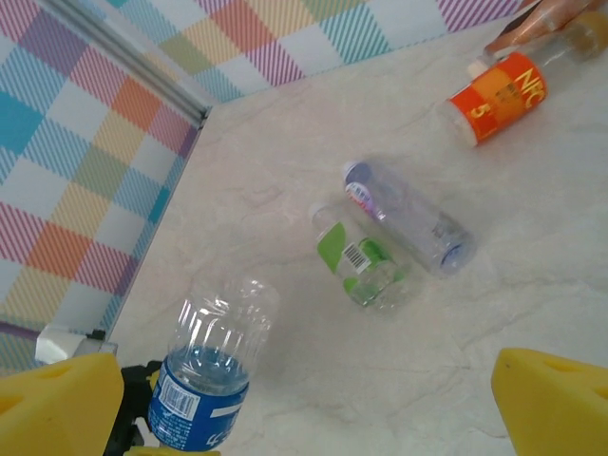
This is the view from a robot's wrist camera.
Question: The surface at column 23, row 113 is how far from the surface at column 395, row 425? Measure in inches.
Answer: around 30.1 inches

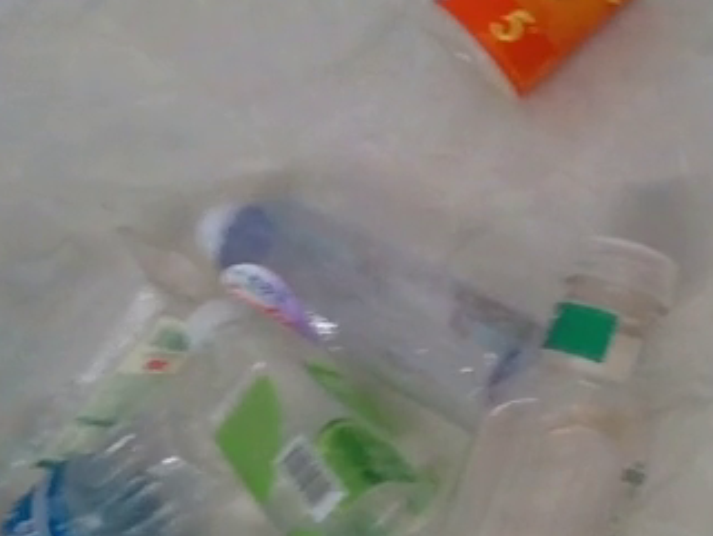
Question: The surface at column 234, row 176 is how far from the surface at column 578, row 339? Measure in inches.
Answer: around 9.7 inches

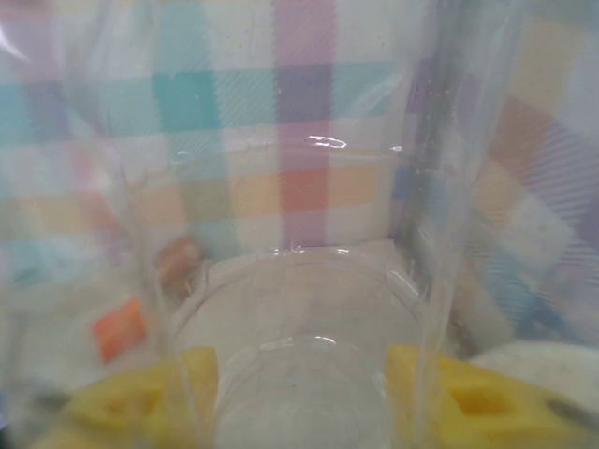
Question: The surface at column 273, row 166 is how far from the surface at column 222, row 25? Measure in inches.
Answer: around 8.8 inches

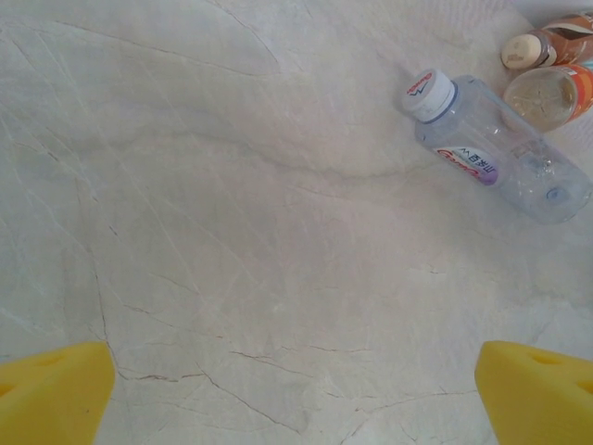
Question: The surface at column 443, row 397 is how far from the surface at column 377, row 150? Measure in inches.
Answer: around 6.7 inches

